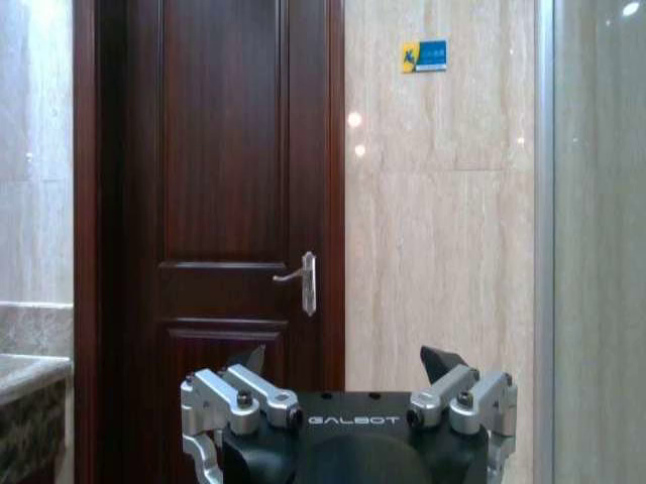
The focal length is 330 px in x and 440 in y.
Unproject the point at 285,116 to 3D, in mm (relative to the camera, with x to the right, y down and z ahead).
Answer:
(-132, -308, 1034)

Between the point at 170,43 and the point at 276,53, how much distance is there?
361 mm

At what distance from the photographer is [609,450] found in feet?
2.090

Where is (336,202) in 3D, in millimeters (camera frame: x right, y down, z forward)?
(26, -92, 900)

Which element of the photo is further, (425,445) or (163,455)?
(163,455)

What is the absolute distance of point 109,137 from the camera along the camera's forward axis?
1.025m

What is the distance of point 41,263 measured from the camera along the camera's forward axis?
1.010 metres

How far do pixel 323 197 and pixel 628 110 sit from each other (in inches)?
25.64

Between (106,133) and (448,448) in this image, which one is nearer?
(448,448)

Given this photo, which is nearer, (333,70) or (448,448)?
(448,448)

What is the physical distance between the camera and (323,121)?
0.917 metres

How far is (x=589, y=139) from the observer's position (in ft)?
2.339

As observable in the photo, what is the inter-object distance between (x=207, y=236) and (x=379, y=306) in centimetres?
56.9

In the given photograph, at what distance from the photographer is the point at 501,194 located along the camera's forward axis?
2.875ft

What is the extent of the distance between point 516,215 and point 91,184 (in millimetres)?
1216

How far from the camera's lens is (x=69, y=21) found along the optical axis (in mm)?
1017

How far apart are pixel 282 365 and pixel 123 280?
56.5 cm

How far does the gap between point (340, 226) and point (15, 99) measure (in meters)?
1.071

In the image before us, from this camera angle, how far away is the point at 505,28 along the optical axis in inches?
34.60

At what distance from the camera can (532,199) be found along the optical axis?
0.868m

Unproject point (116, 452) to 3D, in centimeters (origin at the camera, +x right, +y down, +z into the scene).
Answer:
(-68.4, 50.1, 105.8)
